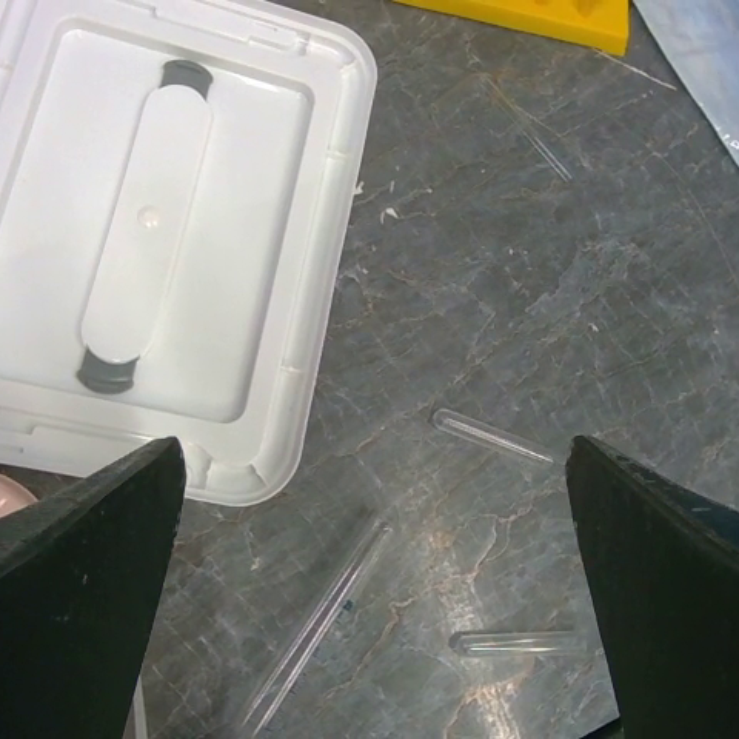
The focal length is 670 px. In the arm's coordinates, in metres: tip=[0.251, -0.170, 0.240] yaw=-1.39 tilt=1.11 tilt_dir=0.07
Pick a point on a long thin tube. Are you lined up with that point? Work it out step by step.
Long thin tube: pixel (342, 588)
Spot straight below the gripper: (290, 491)
Gap right in the image ≈ 0.029 m
Gap up in the image ≈ -0.052 m
Image right, in the arm's axes = (cos(yaw), sin(yaw)) = (cos(-1.39), sin(-1.39)) = (0.180, -0.984)
Image up, in the arm's axes = (-sin(yaw), cos(yaw)) = (0.984, 0.180)
Move = gap right · image right + gap up · image up = 0.029 · (0.180, -0.984) + (-0.052) · (0.984, 0.180) = (-0.046, -0.038) m
New position = tip + move = (0.251, -0.170) + (-0.046, -0.038) = (0.205, -0.208) m
Length of the move = √((-0.046)² + (-0.038)²) = 0.060 m
Lined up (within 0.02 m)? 0.060 ≥ 0.02, so no
